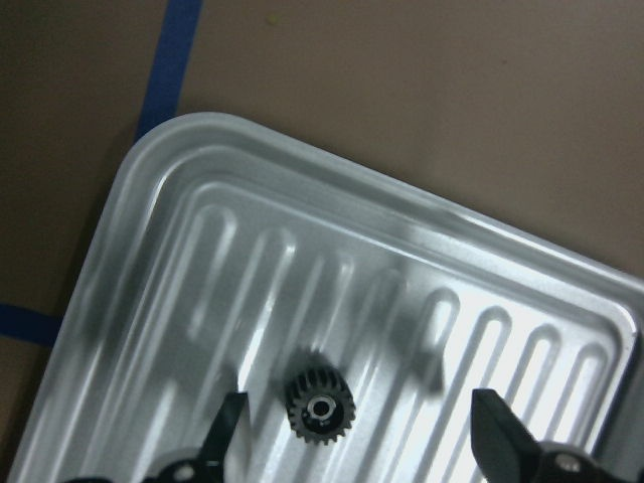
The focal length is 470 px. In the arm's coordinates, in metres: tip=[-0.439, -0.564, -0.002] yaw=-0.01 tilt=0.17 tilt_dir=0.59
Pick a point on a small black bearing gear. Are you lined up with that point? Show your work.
Small black bearing gear: pixel (320, 407)
Spot straight below the gripper: (358, 409)
Offset right in the image ≈ -0.014 m
Offset up in the image ≈ 0.005 m
Image right, in the arm's axes = (cos(yaw), sin(yaw)) = (cos(-0.01), sin(-0.01)) = (1.000, -0.010)
Image up, in the arm's axes = (-sin(yaw), cos(yaw)) = (0.010, 1.000)
Move = offset right × image right + offset up × image up = -0.014 × (1.000, -0.010) + 0.005 × (0.010, 1.000) = (-0.014, 0.005) m
New position = tip + move = (-0.439, -0.564) + (-0.014, 0.005) = (-0.453, -0.559) m
Distance to move = √((-0.014)² + 0.005²) = 0.015 m
Lined up (within 0.02 m)? 0.015 < 0.02, so yes
